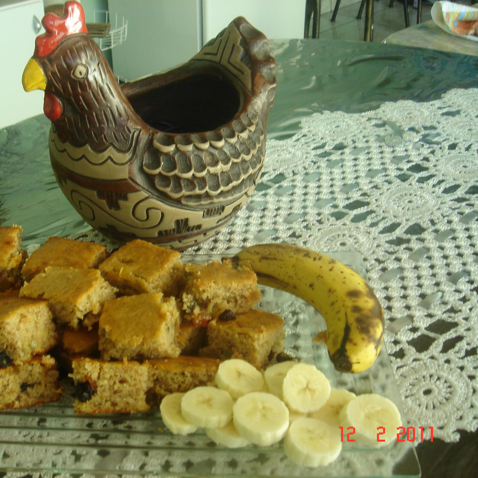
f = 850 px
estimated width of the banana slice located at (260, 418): 3 cm
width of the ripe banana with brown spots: 4 cm
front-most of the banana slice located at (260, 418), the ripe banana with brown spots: the banana slice
